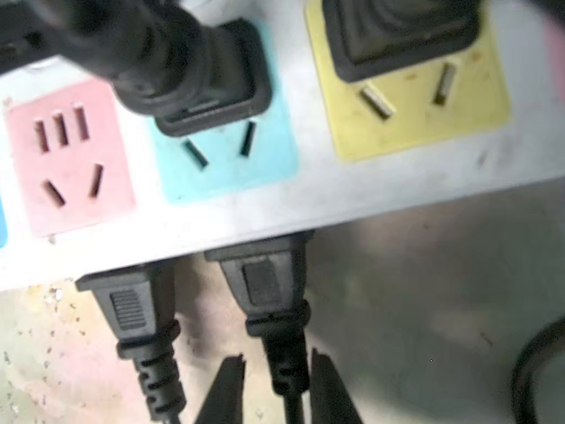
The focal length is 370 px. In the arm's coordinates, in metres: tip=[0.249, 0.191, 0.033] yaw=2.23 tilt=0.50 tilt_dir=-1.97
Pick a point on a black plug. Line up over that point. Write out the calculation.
Black plug: at (261, 279)
Spot straight below the gripper: (266, 369)
Offset right in the picture ≈ -0.001 m
Offset up in the picture ≈ 0.022 m
Picture right, in the arm's axes = (cos(yaw), sin(yaw)) = (cos(2.23), sin(2.23)) = (-0.612, 0.790)
Picture up, in the arm's axes = (-sin(yaw), cos(yaw)) = (-0.790, -0.612)
Move = offset right × picture right + offset up × picture up = -0.001 × (-0.612, 0.790) + 0.022 × (-0.790, -0.612) = (-0.017, -0.014) m
Target = tip + move = (0.249, 0.191) + (-0.017, -0.014) = (0.232, 0.177) m
Distance to move = √((-0.017)² + (-0.014)²) = 0.022 m
Already lined up (within 0.02 m)? 0.022 ≥ 0.02, so no
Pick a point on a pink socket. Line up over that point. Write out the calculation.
Pink socket: at (67, 156)
Spot straight below the gripper: (266, 369)
Offset right in the picture ≈ -0.053 m
Offset up in the picture ≈ 0.050 m
Picture right, in the arm's axes = (cos(yaw), sin(yaw)) = (cos(2.23), sin(2.23)) = (-0.612, 0.790)
Picture up, in the arm's axes = (-sin(yaw), cos(yaw)) = (-0.790, -0.612)
Move = offset right × picture right + offset up × picture up = -0.053 × (-0.612, 0.790) + 0.050 × (-0.790, -0.612) = (-0.007, -0.072) m
Target = tip + move = (0.249, 0.191) + (-0.007, -0.072) = (0.242, 0.119) m
Distance to move = √((-0.007)² + (-0.072)²) = 0.072 m
Already lined up (within 0.02 m)? 0.072 ≥ 0.02, so no
